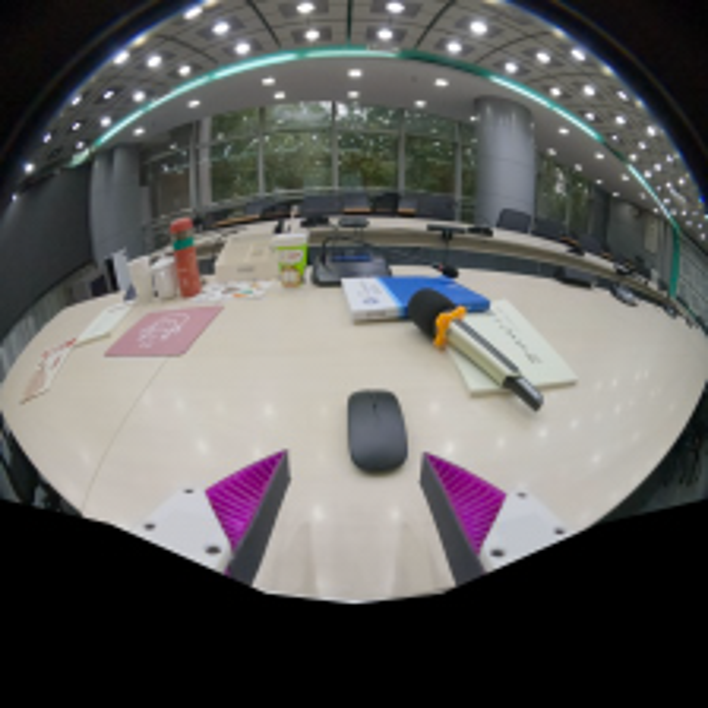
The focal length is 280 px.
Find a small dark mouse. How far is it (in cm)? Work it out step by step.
Pixel: (377, 428)
Edges: (349, 431), (402, 431)
Size in the image = 402 − 349 = 53 px
Real size ≈ 5.2 cm
Distance from the camera = focal length × real size / size in the image = 280 × 5.2 / 53 = 27.5 cm
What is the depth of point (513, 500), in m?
0.091
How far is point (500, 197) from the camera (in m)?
3.069
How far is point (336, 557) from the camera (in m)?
0.172
